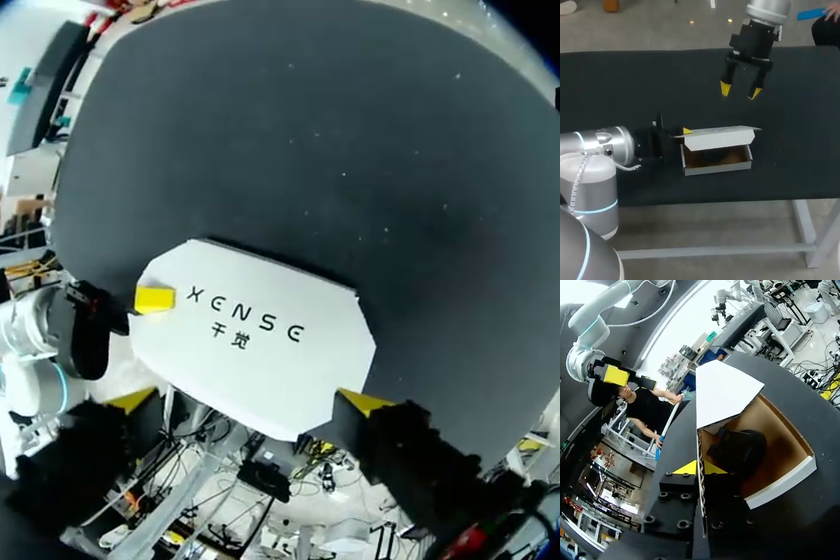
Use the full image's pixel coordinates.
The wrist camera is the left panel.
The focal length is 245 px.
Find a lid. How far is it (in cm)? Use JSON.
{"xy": [259, 337], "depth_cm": 22.6}
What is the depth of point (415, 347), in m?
0.233
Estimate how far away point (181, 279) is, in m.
0.271
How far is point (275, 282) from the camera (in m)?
0.246
